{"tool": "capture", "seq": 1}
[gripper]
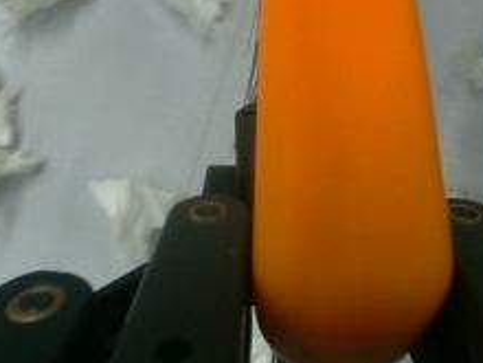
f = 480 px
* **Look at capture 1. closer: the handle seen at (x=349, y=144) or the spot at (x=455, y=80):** the handle seen at (x=349, y=144)
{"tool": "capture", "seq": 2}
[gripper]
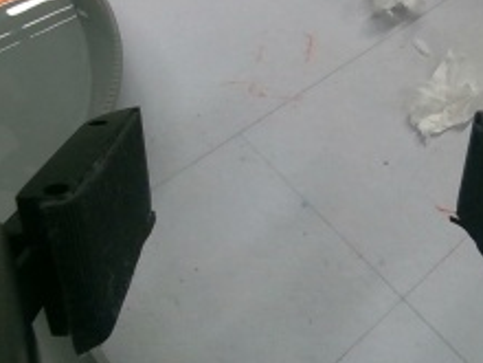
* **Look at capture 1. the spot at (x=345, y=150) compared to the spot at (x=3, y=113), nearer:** the spot at (x=345, y=150)
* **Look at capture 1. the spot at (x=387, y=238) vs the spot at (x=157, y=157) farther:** the spot at (x=157, y=157)
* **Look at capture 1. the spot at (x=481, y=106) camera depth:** 18.7 centimetres
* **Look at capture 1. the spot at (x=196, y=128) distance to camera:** 20.0 centimetres
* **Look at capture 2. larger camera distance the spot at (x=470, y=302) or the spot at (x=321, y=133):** the spot at (x=321, y=133)
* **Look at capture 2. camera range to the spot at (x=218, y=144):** 20.0 centimetres
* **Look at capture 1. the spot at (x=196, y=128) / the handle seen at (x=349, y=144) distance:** 13.5 centimetres
